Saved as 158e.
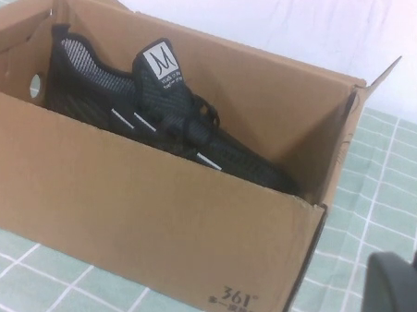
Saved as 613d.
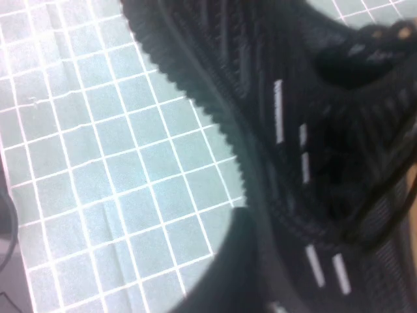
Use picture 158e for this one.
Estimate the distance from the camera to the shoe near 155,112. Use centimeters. 51.5 cm
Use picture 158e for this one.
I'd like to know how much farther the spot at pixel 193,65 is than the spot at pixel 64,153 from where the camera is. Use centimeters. 17.9 cm
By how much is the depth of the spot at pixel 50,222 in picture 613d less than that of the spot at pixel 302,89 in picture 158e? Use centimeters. 9.2 cm
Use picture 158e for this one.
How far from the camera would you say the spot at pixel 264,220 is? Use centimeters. 35.4 cm
